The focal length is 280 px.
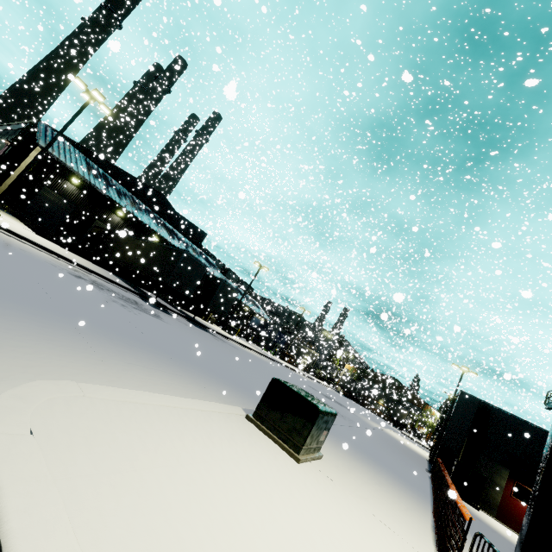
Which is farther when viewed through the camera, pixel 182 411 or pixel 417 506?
pixel 417 506

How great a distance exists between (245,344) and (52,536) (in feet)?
107

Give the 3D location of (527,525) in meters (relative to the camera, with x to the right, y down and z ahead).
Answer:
(2.19, 2.18, 2.41)

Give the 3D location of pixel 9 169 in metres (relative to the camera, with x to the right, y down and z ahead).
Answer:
(-22.23, -8.87, 22.98)

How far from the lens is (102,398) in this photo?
140 inches

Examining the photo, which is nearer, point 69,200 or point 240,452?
point 240,452

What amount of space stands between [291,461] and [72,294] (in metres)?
8.93

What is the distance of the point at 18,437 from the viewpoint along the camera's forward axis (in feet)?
7.36

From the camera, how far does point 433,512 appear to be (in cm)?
741

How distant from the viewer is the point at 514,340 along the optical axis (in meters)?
7.66

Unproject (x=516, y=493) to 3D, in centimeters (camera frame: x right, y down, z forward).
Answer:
(1197, 1086, 1376)

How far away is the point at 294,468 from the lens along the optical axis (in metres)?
4.95

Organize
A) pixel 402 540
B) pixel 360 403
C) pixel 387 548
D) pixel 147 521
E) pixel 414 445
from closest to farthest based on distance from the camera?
pixel 147 521 < pixel 387 548 < pixel 402 540 < pixel 414 445 < pixel 360 403

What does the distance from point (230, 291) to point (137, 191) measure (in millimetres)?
16965

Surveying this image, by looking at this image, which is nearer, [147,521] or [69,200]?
[147,521]

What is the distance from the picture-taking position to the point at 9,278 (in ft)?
23.7

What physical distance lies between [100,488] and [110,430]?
0.87 metres

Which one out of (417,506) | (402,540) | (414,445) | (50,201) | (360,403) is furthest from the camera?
(360,403)

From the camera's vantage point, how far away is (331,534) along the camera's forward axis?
140 inches

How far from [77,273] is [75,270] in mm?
1059

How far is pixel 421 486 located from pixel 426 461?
13.9 metres

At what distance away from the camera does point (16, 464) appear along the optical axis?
199 centimetres

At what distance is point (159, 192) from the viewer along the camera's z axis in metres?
33.1
